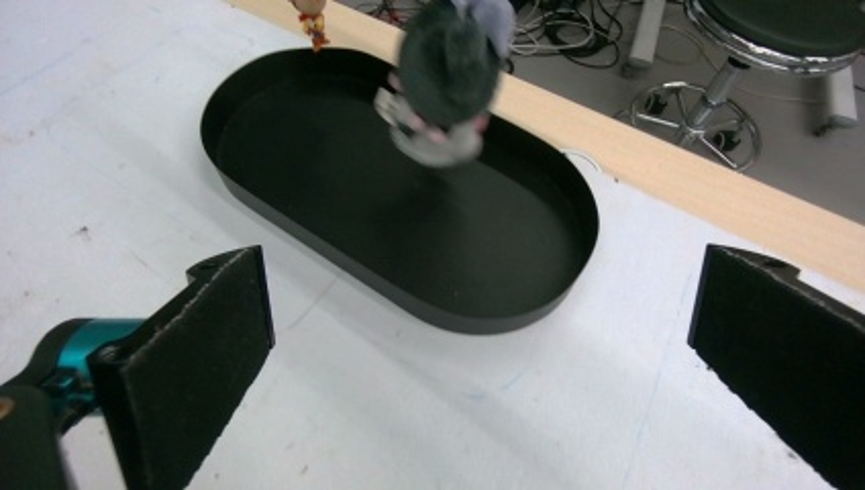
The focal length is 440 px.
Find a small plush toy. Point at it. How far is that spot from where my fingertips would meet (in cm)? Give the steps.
Where the fingertips would meet: pixel (466, 278), depth ≈ 11.2 cm
Small plush toy: pixel (455, 47), depth ≈ 22.3 cm
Forward = object depth - fingertip depth = 22.3 - 11.2 = 11.1 cm
Right of the fingertips ≈ 0.4 cm
Down from the fingertips ≈ -10.8 cm
Straight-line distance = √(forward² + right² + down²) = √(11.1² + 0.4² + (-10.8)²) = 15.5 cm
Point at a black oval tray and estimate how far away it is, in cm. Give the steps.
Location: (466, 239)
Edge pixels: (222, 81), (571, 281)
Apparent size = √((571 - 222)² + (281 - 81)²) = 402 px
Physical size ≈ 29.5 cm
Depth = focal length × physical size / apparent size = 440 × 29.5 / 402 = 32.3 cm
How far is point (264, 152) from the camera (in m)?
0.338
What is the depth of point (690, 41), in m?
1.446
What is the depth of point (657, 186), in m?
0.357
